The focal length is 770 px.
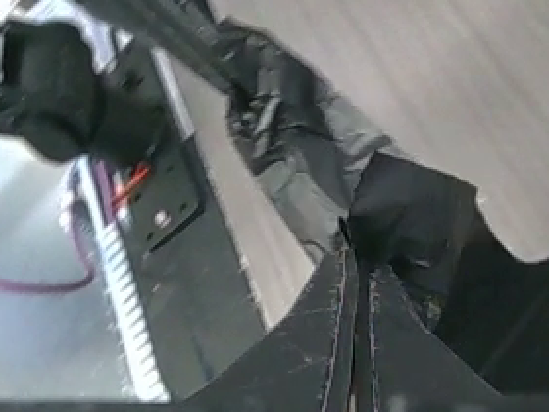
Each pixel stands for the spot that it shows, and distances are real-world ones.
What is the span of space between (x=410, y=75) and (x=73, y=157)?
263mm

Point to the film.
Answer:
(416, 224)

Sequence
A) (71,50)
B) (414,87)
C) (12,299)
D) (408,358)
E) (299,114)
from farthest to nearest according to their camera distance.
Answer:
(12,299)
(71,50)
(414,87)
(299,114)
(408,358)

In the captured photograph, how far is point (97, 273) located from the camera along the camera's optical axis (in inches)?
26.24

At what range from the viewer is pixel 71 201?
0.715 meters

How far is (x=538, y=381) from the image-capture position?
0.401 meters

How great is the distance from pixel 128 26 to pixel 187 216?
33.6 centimetres

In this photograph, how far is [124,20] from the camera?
0.277 meters

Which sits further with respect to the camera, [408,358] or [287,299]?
[287,299]

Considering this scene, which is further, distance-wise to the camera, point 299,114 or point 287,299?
point 287,299

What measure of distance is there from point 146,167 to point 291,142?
0.384 metres

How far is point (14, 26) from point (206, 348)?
0.263 metres

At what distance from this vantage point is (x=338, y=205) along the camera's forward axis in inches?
10.62

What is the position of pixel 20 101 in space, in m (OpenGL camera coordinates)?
(-0.171, 0.072, -0.543)

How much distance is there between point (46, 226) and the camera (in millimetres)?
731

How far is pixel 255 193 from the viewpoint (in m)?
0.572

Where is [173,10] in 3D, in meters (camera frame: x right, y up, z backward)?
(-0.035, 0.069, -0.276)

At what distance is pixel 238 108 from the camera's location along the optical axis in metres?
0.291
